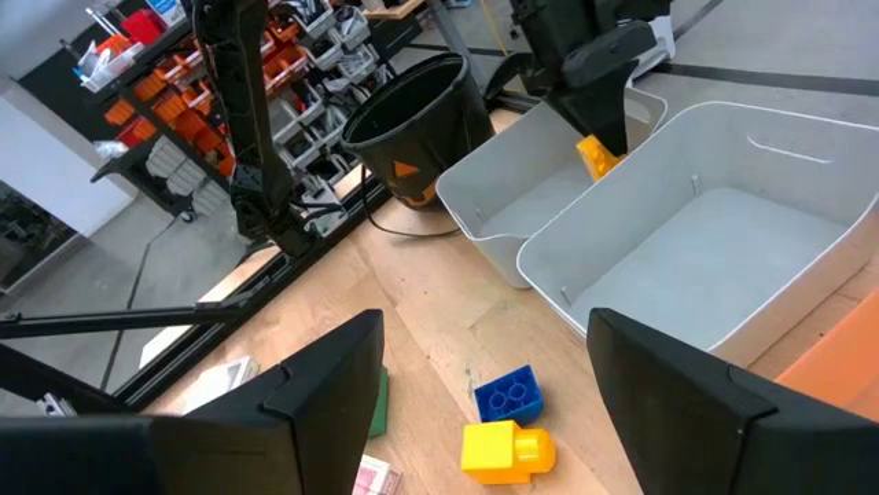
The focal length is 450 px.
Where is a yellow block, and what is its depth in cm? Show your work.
Location: (508, 453)
Opposite edges: (462, 452), (554, 452)
Size in the image = 554 - 462 = 92 px
True size ≈ 6.1 cm
Distance from the camera = focal length · true size / size in the image = 450 · 6.1 / 92 = 29.8 cm
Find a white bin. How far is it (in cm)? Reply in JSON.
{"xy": [721, 231], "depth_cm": 34.0}
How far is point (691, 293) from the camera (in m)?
0.321
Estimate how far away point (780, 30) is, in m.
1.753
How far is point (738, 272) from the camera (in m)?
0.312
